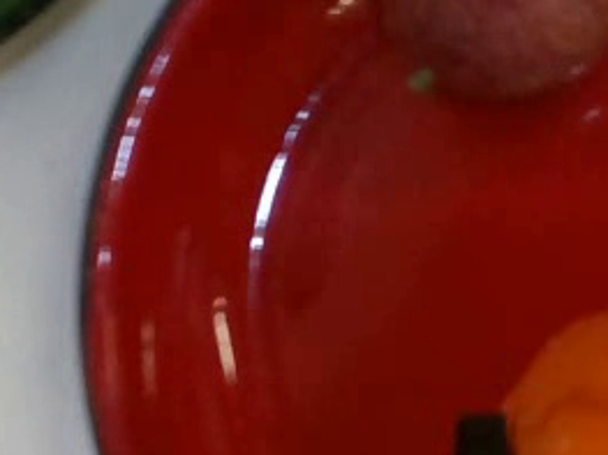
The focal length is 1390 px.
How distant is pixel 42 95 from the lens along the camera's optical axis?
1.211 ft

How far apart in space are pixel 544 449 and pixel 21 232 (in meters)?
0.229

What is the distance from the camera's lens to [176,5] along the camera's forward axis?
0.328 metres

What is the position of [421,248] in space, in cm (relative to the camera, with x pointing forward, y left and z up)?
(34.4, -2.9, -0.5)

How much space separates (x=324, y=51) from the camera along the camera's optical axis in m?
0.346

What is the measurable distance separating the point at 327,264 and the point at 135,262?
47mm

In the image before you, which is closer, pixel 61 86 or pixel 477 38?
pixel 477 38

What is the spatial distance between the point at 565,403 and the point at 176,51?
0.590 ft

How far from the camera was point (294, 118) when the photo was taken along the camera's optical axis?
0.350 meters

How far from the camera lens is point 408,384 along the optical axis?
34.2cm

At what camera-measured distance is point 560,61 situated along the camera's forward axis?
30.2 cm

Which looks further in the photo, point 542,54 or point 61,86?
point 61,86

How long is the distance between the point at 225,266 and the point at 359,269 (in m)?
0.033

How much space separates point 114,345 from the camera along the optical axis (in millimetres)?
330

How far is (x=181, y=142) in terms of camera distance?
33.7 cm

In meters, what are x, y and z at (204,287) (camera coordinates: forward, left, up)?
(0.347, 0.024, -0.015)

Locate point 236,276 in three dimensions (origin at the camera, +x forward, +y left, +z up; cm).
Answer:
(34.9, 1.7, -1.2)

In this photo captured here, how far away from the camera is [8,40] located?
37.2 centimetres

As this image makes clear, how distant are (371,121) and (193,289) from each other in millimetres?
61
